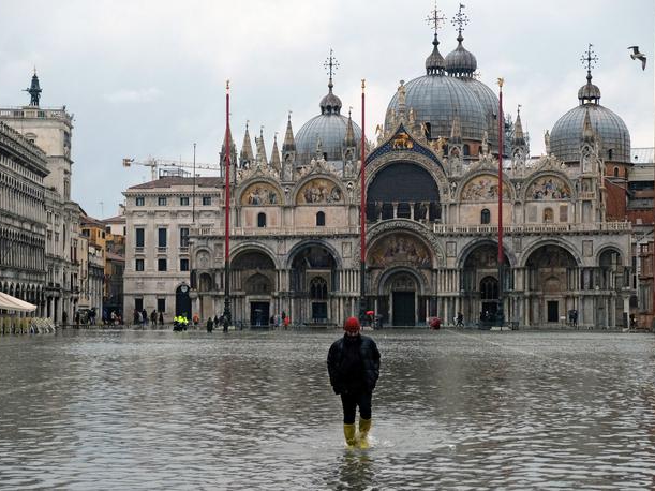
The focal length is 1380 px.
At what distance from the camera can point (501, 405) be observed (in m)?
20.8

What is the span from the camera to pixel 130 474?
13.1 m

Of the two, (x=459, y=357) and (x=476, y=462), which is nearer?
(x=476, y=462)

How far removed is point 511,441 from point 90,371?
15657 millimetres

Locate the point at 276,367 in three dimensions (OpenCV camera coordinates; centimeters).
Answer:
(-121, 287, 3248)

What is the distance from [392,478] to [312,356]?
26.3 meters

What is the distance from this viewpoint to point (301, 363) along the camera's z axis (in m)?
34.2

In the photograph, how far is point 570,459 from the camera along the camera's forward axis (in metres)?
14.2

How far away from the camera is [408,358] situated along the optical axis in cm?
3802

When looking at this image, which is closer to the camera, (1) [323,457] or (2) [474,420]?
(1) [323,457]

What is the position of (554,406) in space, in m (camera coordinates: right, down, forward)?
(3.38, 2.40, 20.43)

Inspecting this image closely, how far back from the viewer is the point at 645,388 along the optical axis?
24.4m

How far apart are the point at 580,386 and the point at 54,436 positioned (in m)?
11.8

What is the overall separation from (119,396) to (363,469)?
965 centimetres

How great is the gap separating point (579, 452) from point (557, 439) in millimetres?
1313

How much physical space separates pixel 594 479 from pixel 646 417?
20.4 feet

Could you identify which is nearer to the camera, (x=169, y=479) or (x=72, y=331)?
(x=169, y=479)

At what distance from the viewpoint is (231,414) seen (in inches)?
763

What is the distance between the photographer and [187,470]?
531 inches

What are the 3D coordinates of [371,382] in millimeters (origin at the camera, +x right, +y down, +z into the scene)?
(491, 1527, 15365)

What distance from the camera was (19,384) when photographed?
83.6 ft

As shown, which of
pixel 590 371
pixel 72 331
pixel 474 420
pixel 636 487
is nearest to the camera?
pixel 636 487

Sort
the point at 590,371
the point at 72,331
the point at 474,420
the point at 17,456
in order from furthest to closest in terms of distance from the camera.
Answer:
the point at 72,331 → the point at 590,371 → the point at 474,420 → the point at 17,456
